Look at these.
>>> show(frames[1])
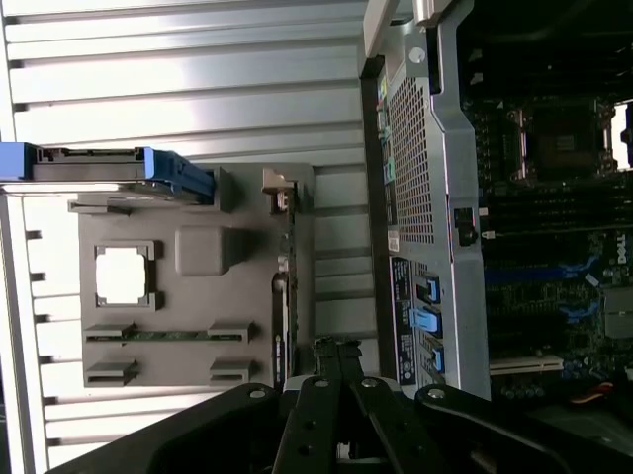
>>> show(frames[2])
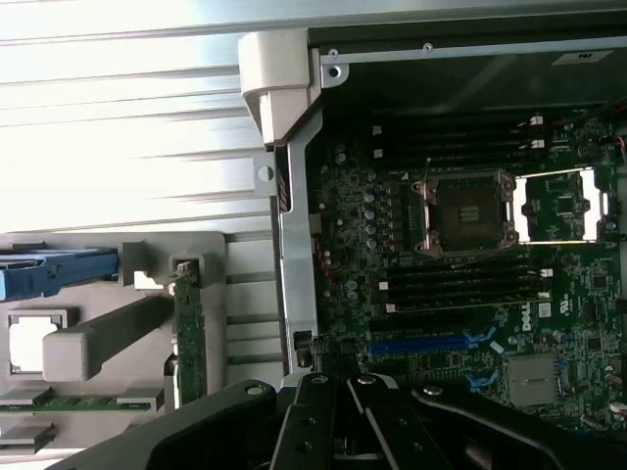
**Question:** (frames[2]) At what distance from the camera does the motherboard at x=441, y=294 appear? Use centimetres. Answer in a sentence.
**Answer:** It's roughly 35.1 centimetres from the lens.

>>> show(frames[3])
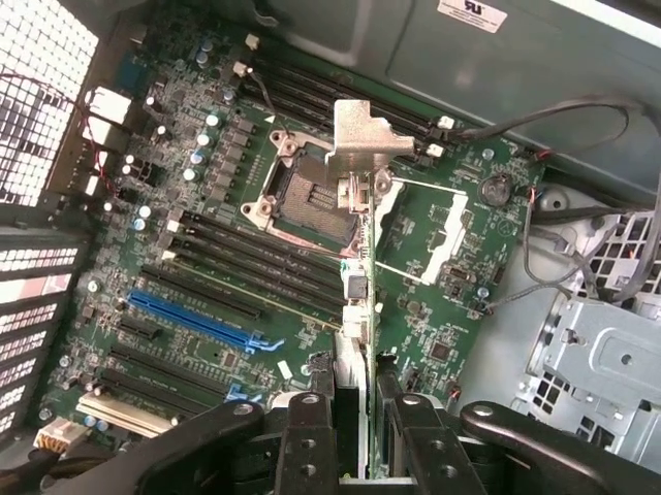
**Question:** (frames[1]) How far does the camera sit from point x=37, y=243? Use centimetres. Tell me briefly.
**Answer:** 36.5 centimetres from the camera.

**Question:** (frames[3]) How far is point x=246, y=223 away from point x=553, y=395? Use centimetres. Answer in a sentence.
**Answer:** The distance is about 25.3 centimetres.

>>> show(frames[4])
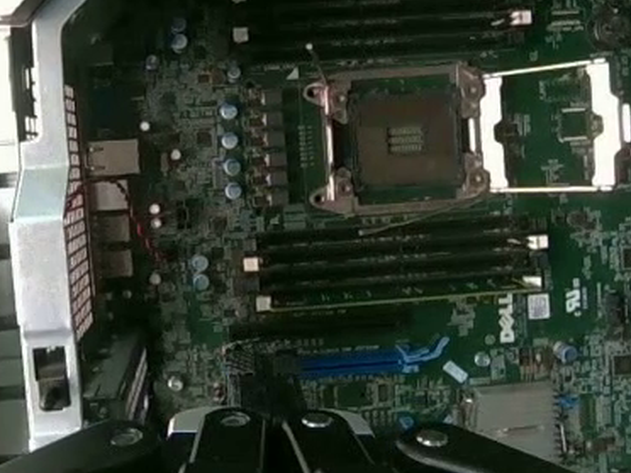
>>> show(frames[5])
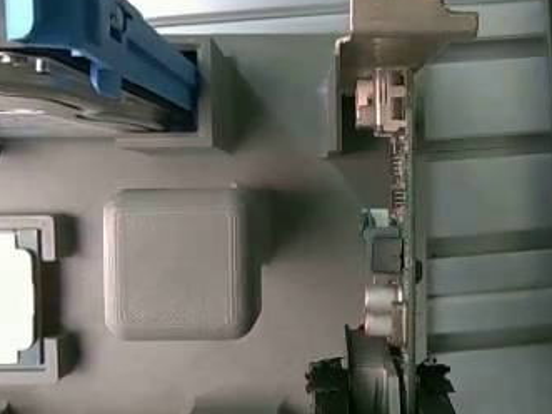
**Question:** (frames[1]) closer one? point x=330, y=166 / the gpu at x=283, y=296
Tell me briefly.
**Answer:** The gpu at x=283, y=296.

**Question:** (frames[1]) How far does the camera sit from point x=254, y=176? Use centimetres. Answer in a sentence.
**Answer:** That's 36.1 centimetres.

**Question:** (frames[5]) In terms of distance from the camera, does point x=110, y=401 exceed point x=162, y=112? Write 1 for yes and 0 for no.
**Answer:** 1

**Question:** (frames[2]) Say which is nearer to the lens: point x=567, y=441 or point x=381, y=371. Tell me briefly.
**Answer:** Point x=567, y=441, I think.

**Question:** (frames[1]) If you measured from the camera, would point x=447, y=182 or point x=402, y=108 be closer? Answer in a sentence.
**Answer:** Point x=447, y=182 is nearer the lens.

